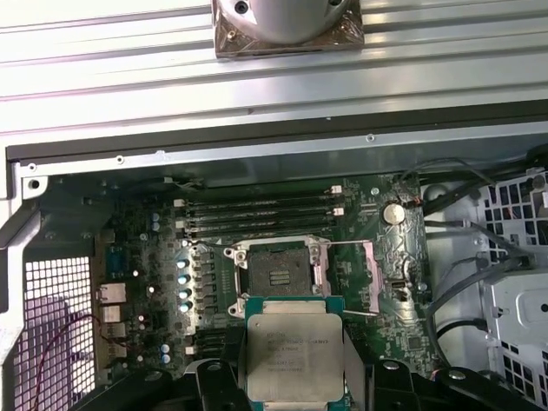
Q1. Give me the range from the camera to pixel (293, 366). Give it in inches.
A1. 6.0

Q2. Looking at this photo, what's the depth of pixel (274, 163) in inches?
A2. 10.1

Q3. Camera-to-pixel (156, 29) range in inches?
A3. 14.9

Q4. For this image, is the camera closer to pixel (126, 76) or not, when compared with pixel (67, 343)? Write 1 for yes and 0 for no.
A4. 0

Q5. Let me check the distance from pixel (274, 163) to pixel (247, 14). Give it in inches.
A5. 7.2

